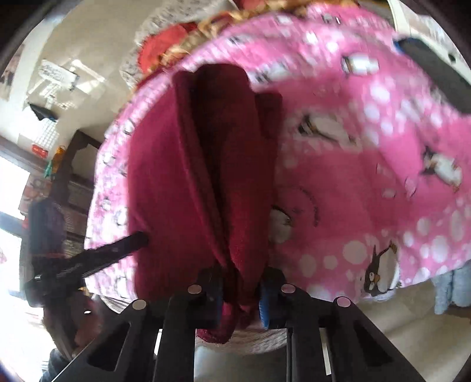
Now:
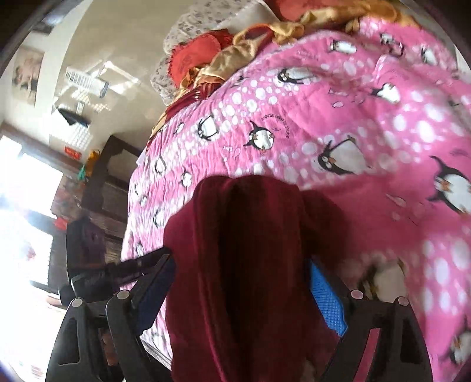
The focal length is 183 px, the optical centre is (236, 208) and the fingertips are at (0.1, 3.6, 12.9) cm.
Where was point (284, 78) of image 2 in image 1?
[235, 42]
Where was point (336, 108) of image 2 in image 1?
[270, 51]
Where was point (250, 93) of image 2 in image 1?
[209, 54]
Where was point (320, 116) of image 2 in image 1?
[259, 58]
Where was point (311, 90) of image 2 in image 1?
[253, 45]
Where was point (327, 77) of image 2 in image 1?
[267, 37]
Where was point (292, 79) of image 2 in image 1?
[240, 41]
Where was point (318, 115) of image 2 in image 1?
[257, 57]
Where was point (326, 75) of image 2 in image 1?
[266, 37]
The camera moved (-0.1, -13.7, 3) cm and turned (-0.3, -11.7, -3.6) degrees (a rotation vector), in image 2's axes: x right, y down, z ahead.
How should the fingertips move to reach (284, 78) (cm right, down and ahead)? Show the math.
Match in image 1: (235, 42)
Lens distortion: too large to triangulate
Depth ≈ 19.5 cm
Right of the camera ≈ 6.6 cm
Down from the camera ≈ -17.8 cm
Offset = (right, down, depth) - fingertips = (6.6, -17.8, 19.5) - (0.1, 3.6, 12.9) = (6.5, -21.4, 6.6) cm
Between the fingers? no
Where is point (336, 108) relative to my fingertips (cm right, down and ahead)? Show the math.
Match in image 1: (270, 51)
Lens distortion: too large to triangulate
Depth ≈ 15.8 cm
Right of the camera ≈ 11.1 cm
Down from the camera ≈ -11.2 cm
Offset = (right, down, depth) - fingertips = (11.1, -11.2, 15.8) - (0.1, 3.6, 12.9) = (11.0, -14.8, 2.9) cm
Between the fingers? no
